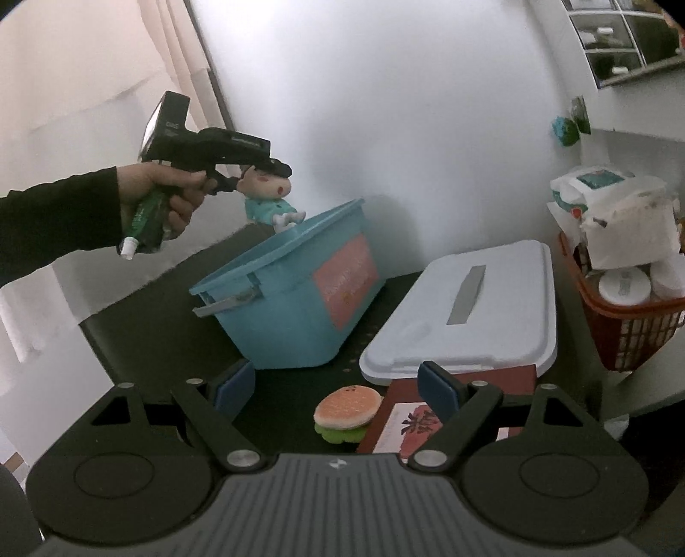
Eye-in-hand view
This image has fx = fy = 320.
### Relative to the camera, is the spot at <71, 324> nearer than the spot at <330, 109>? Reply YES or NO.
YES.

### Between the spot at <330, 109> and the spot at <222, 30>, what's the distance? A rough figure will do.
Approximately 14in.

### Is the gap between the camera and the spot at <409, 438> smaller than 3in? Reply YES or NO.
NO.

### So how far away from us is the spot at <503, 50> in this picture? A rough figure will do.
Around 13in.

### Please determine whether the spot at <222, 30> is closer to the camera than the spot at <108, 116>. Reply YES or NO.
NO.

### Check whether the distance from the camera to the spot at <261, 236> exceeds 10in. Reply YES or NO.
YES.

